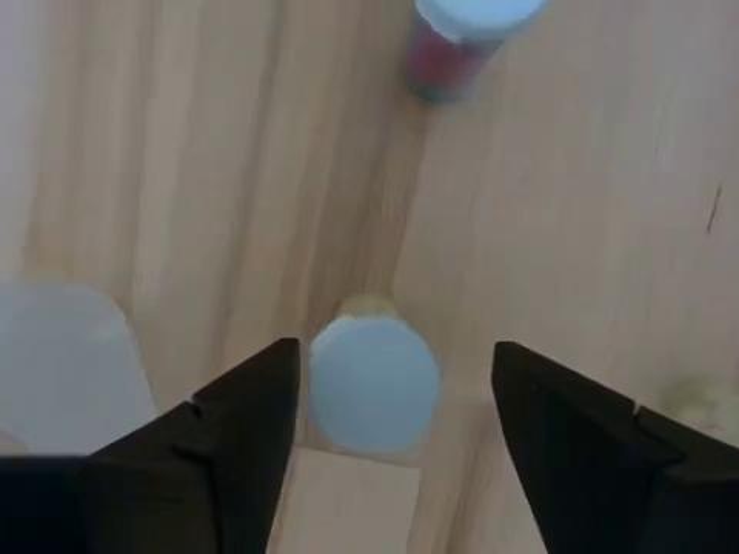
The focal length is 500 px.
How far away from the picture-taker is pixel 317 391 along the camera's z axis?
0.097 m

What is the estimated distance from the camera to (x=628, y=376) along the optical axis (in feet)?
0.537

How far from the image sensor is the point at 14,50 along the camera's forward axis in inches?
5.84

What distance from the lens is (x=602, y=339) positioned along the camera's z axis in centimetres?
16.2

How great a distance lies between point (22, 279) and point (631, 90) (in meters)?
0.200

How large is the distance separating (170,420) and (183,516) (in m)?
0.019

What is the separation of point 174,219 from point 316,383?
86mm

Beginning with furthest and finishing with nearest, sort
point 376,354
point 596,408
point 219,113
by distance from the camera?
point 219,113 > point 376,354 > point 596,408

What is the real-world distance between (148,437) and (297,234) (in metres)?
0.099

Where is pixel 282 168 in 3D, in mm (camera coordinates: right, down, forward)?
(-27, -34, 154)

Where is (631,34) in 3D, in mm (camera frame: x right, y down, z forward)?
(81, -75, 155)

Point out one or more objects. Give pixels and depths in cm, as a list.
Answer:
- tabletop (604, 231): 15.9 cm
- slim white-capped bottle (376, 383): 9.6 cm

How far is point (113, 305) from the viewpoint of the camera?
0.511 feet

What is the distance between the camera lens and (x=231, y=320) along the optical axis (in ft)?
0.517

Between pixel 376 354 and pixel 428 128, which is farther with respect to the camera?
pixel 428 128

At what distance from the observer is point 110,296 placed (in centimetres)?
15.5

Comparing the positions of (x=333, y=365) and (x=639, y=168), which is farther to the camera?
(x=639, y=168)

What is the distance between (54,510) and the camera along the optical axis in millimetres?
34
